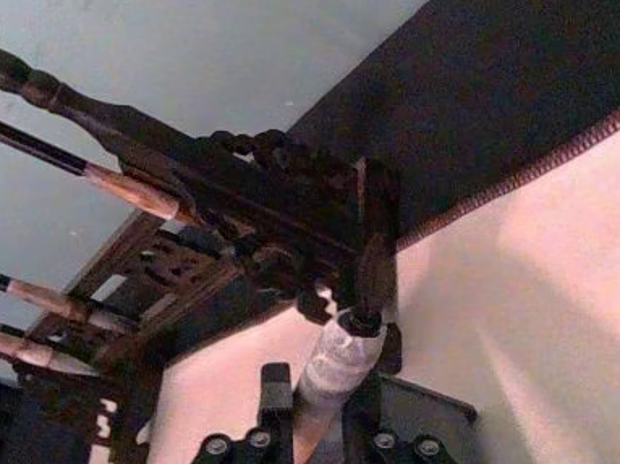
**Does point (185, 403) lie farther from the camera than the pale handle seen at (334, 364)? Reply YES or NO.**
YES

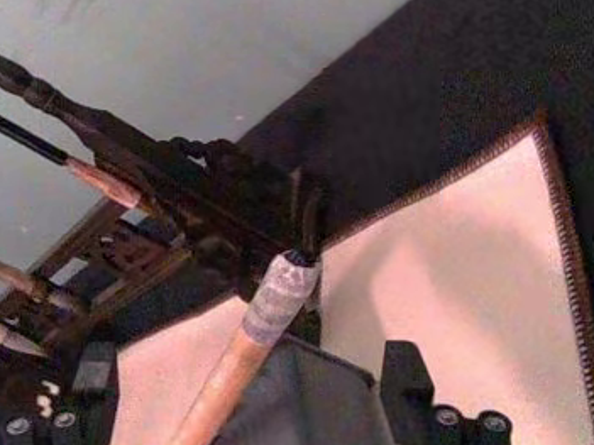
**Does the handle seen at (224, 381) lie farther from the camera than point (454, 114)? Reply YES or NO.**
NO

